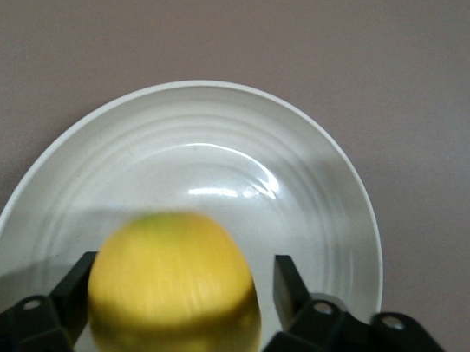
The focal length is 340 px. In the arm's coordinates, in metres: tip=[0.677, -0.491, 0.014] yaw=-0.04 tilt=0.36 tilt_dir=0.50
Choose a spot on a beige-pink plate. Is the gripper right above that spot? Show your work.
Beige-pink plate: at (189, 135)
Spot straight below the gripper: (188, 274)
Error right in the image ~ 0.002 m
Error up in the image ~ 0.069 m
Image right, in the arm's axes = (cos(yaw), sin(yaw)) = (cos(-0.04), sin(-0.04)) = (0.999, -0.040)
Image up, in the arm's axes = (-sin(yaw), cos(yaw)) = (0.040, 0.999)
Move = error right * image right + error up * image up = 0.002 * (0.999, -0.040) + 0.069 * (0.040, 0.999) = (0.005, 0.069) m
New position = tip + move = (0.677, -0.491) + (0.005, 0.069) = (0.682, -0.422) m
Length of the move = sqrt(0.005**2 + 0.069**2) = 0.069 m
Lined up (within 0.02 m)? 0.069 >= 0.02, so no
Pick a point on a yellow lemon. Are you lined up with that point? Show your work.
Yellow lemon: at (172, 283)
Spot straight below the gripper: (188, 274)
Error right in the image ~ -0.016 m
Error up in the image ~ 0.009 m, ignoring height (the point only appears below the landing spot because of the viewpoint)
Image right, in the arm's axes = (cos(yaw), sin(yaw)) = (cos(-0.04), sin(-0.04)) = (0.999, -0.040)
Image up, in the arm's axes = (-sin(yaw), cos(yaw)) = (0.040, 0.999)
Move = error right * image right + error up * image up = -0.016 * (0.999, -0.040) + 0.009 * (0.040, 0.999) = (-0.016, 0.010) m
New position = tip + move = (0.677, -0.491) + (-0.016, 0.010) = (0.661, -0.481) m
Length of the move = sqrt((-0.016)**2 + 0.010**2) = 0.019 m
Lined up (within 0.02 m)? 0.019 < 0.02, so yes
